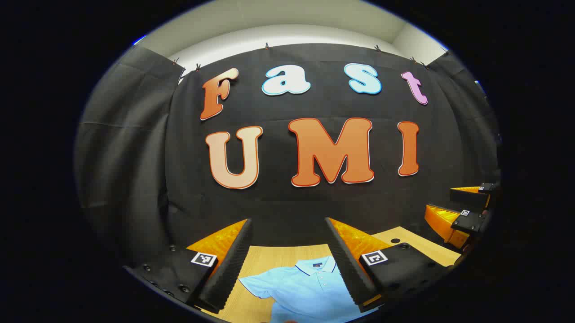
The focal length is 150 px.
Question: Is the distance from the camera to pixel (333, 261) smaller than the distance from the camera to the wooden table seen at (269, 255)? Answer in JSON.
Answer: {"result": true}

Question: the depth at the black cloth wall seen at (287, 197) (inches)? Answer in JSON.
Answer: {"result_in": 25.3}

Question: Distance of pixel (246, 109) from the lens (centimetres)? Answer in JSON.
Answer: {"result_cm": 64.1}

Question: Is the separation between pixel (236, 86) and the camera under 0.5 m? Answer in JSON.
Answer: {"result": false}

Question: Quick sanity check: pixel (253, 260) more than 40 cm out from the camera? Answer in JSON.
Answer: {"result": true}

